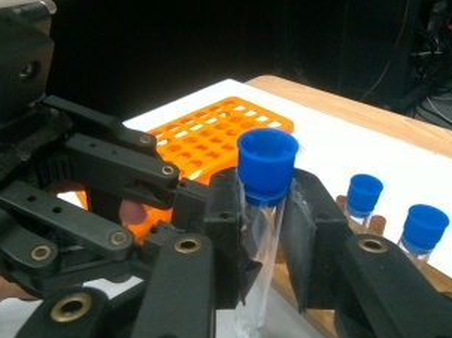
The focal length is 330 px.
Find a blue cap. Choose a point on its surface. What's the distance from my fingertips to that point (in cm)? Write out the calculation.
Where the fingertips would meet: at (254, 197), depth: about 11.2 cm
Blue cap: at (267, 146), depth: about 7.9 cm
Ahead = object depth - fingertip depth = 7.9 - 11.2 = -3.3 cm
Right of the fingertips: about 0.1 cm
Down from the fingertips: about -1.4 cm
Distance = sqrt(ahead^2 + right^2 + down^2) = sqrt((-3.3)^2 + 0.1^2 + (-1.4)^2) = 3.6 cm
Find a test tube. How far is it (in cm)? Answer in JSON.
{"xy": [425, 224], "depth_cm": 13.9}
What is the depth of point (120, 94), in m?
1.097
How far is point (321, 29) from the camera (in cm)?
159.1
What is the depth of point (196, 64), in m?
1.298
